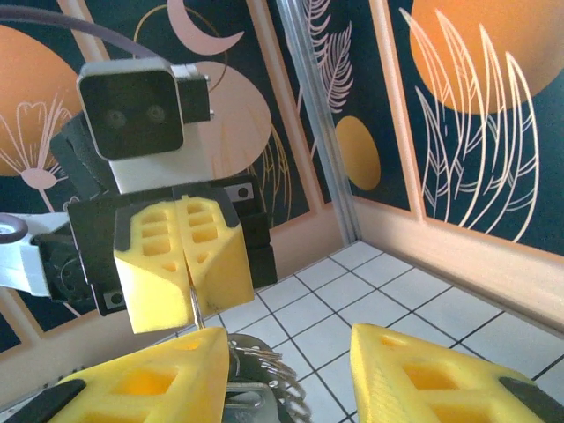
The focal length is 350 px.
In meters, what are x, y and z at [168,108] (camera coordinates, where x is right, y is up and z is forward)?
(-0.055, 0.052, 0.170)

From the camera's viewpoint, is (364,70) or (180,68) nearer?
(180,68)

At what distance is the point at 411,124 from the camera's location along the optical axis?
60.9 centimetres

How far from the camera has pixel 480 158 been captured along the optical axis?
0.51 m

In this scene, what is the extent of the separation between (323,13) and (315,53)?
0.311ft

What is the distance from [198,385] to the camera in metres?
0.07

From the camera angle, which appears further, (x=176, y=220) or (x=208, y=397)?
(x=176, y=220)

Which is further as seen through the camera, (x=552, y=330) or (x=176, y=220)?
(x=552, y=330)

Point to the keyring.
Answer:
[260, 366]

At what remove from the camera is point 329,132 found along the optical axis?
0.85 m

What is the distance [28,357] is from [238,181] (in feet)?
2.61

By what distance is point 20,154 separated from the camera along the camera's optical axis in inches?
25.61

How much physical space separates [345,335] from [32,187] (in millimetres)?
656

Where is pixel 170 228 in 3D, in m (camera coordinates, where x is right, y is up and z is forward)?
(-0.047, -0.006, 0.147)

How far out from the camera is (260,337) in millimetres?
676

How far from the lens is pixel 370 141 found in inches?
29.00

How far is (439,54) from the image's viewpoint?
0.50 meters
